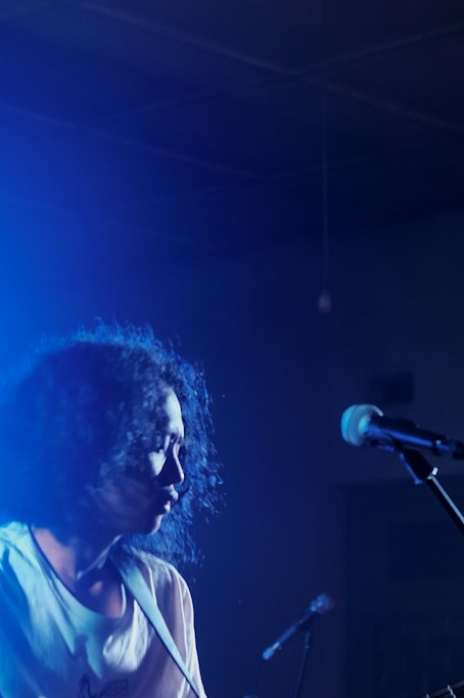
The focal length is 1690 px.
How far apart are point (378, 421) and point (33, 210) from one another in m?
5.07

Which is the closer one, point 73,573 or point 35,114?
point 73,573

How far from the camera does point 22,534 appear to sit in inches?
109

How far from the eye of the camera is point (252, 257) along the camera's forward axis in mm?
8110

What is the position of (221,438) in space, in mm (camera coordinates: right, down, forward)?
(-50, 418, 7939)

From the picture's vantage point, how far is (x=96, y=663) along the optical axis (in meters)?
2.62

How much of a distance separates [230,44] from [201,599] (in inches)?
121

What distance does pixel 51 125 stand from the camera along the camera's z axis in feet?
21.1

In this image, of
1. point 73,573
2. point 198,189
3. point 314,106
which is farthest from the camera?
point 198,189

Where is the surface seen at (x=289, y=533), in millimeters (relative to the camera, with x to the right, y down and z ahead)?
(263, 837, 7676)

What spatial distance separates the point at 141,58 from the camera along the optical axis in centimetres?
575

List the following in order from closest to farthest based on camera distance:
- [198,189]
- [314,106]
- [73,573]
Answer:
[73,573]
[314,106]
[198,189]

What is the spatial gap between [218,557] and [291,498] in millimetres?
439

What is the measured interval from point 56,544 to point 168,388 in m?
0.36

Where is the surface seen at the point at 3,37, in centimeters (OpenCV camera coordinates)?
(-73, -99, 553)

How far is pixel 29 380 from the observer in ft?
9.91

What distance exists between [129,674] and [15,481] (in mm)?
434

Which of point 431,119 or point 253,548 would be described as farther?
point 253,548

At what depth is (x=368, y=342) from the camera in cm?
766

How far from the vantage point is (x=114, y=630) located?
265 centimetres

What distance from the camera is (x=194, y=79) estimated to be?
5.94 meters

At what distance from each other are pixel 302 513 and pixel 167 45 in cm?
274
